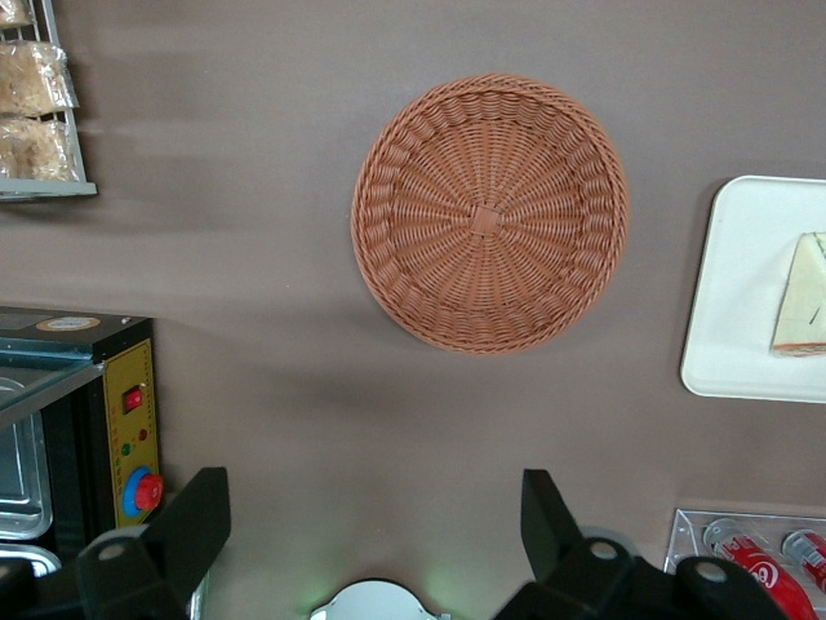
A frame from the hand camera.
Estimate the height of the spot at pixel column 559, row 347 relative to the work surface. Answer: 0 millimeters.
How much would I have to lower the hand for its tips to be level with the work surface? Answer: 451 millimeters.
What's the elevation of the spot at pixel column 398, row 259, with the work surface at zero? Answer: 16 millimeters.
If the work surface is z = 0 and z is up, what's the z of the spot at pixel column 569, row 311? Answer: 49 millimeters.
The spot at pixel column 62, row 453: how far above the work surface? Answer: 135 millimeters.
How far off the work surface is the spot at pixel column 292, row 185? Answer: 0 millimeters.
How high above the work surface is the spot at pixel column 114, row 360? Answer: 93 millimeters.
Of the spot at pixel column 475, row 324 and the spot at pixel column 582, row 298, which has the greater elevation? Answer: The spot at pixel column 582, row 298.
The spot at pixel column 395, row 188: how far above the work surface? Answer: 17 millimeters.
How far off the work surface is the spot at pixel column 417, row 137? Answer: 27 millimeters.
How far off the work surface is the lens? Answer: 597 millimeters.
